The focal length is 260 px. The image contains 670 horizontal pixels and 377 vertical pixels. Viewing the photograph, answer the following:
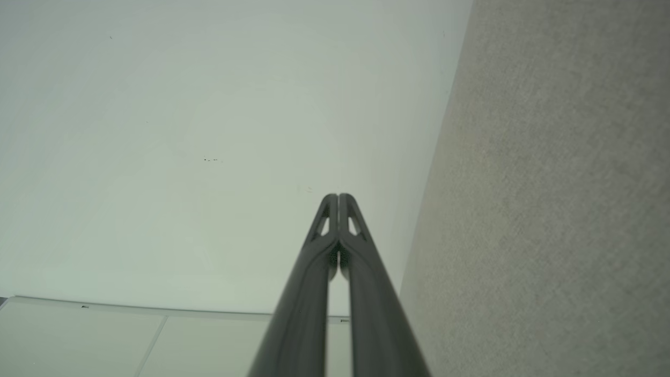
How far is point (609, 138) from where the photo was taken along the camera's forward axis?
0.124 meters

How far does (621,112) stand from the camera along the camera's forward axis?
0.387 feet

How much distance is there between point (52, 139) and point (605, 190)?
0.864m

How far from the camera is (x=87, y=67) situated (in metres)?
0.479

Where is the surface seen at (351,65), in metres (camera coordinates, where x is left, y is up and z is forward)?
(-0.030, 0.227, 0.477)

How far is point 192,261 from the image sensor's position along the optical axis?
2.270 ft

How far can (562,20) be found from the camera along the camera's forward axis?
0.489 feet

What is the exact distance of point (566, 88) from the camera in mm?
148

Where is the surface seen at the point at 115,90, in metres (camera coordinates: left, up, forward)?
(0.429, 0.191, 0.497)

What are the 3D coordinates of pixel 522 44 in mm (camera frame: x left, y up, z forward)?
(-137, 106, 185)

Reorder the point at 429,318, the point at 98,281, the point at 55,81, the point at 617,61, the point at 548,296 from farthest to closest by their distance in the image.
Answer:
1. the point at 98,281
2. the point at 55,81
3. the point at 429,318
4. the point at 548,296
5. the point at 617,61

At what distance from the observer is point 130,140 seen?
1.774 feet

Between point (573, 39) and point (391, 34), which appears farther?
point (391, 34)

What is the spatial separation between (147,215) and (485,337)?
705 mm

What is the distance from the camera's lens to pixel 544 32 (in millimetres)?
164

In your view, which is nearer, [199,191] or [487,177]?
[487,177]

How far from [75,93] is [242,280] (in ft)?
1.852

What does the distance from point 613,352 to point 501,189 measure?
0.120 meters

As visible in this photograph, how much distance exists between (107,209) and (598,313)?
834 millimetres

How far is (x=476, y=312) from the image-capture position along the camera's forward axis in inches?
9.71

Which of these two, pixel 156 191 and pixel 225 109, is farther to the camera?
pixel 156 191

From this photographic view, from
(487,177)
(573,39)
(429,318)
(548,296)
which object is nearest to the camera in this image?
(573,39)

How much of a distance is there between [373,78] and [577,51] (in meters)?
0.375
